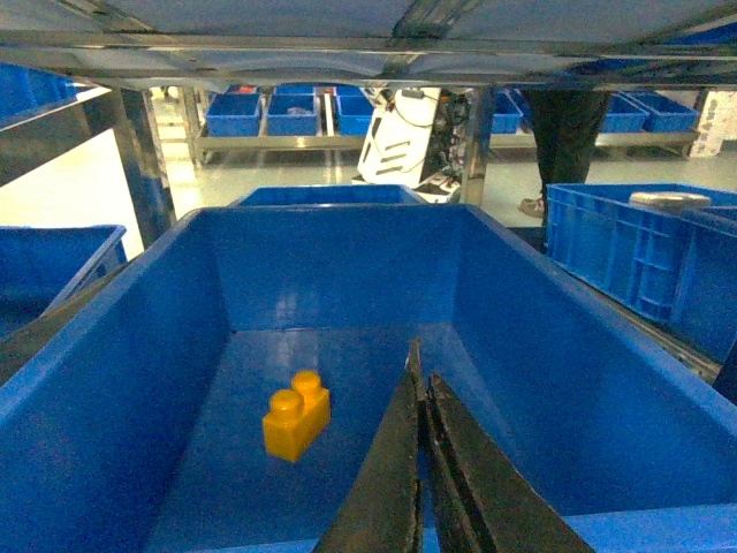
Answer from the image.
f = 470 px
Q: will need to grip the yellow block, how wide is it
Use inches. A rough figure will do.
A: 3
Q: Quick one: depth of the yellow block, in inches? A rough figure will do.
A: 16
Q: Give the depth of the deep blue bin at x=620, y=247 relative to the camera. Use inches. A rough figure will do.
A: 30
Q: depth of the big blue bin at x=96, y=398
Use inches. A rough figure will do.
A: 11
